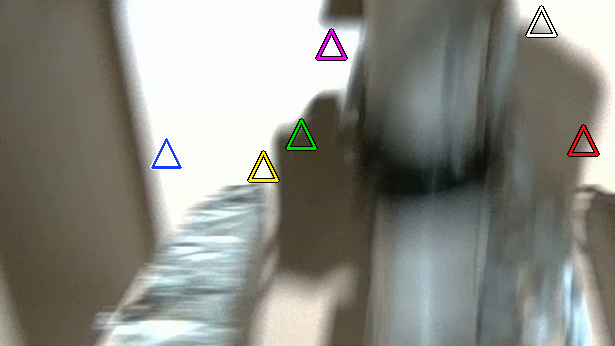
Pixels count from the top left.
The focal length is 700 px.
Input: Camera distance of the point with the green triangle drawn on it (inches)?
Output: About 10.5 inches.
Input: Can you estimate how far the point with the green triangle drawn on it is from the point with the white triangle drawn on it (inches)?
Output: About 3.8 inches.
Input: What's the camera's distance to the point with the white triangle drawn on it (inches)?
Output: About 9.8 inches.
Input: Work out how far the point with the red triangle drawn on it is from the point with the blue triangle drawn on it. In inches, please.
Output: About 6.2 inches.
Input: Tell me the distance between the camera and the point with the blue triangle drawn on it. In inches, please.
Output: About 10.5 inches.
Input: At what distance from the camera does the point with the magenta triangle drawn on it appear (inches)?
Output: About 10.2 inches.
